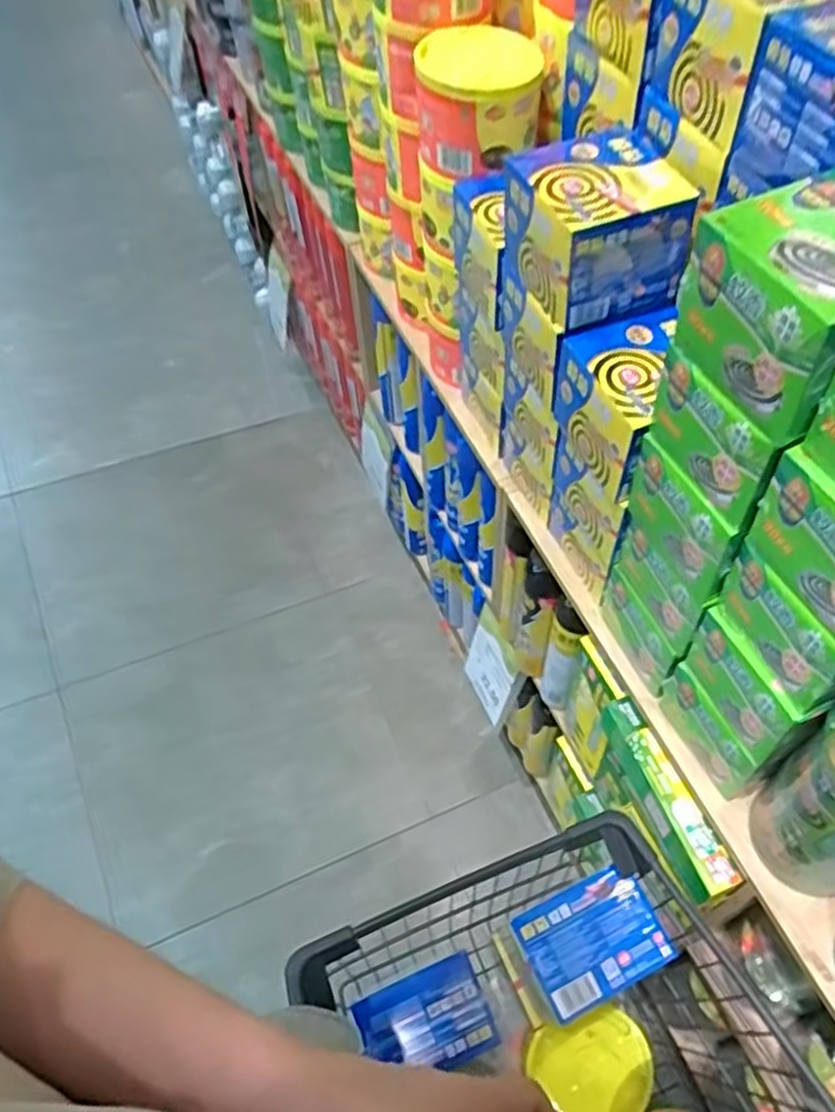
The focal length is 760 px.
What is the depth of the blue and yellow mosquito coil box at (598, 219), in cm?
74.8
